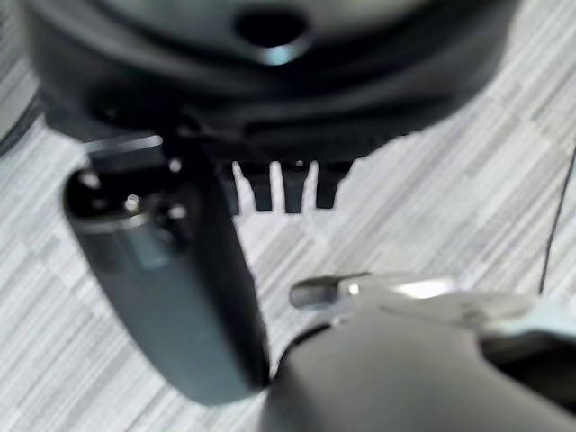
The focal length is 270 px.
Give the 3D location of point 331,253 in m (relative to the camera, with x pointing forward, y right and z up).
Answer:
(0.592, 0.098, -0.062)

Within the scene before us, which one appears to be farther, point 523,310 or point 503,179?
point 503,179

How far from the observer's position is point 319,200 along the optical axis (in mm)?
164

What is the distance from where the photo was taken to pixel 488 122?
0.576m

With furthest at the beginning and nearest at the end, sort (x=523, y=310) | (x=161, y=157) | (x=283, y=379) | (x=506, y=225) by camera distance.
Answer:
1. (x=506, y=225)
2. (x=523, y=310)
3. (x=283, y=379)
4. (x=161, y=157)

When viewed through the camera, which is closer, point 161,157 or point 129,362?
point 161,157

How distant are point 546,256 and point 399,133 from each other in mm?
716

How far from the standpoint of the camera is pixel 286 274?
60.1 centimetres

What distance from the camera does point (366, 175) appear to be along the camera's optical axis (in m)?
0.594

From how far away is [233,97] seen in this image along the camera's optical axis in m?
0.044

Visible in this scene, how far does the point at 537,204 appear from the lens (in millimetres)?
562

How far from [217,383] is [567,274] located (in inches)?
30.10

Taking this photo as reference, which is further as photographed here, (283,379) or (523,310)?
(523,310)

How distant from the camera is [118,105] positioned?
1.84 inches

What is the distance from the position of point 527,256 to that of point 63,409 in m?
1.109

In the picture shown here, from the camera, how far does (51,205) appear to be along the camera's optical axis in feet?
2.185

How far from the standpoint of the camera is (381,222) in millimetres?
586

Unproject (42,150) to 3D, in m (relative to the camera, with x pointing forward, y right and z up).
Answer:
(0.658, -0.595, 0.182)

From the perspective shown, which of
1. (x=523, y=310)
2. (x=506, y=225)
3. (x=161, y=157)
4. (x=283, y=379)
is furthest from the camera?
(x=506, y=225)

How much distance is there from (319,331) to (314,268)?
510 millimetres

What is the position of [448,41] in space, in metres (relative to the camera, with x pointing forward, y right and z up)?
(0.040, 0.024, 0.027)

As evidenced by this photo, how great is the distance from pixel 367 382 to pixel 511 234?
0.678 m

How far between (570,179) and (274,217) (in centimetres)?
62.6
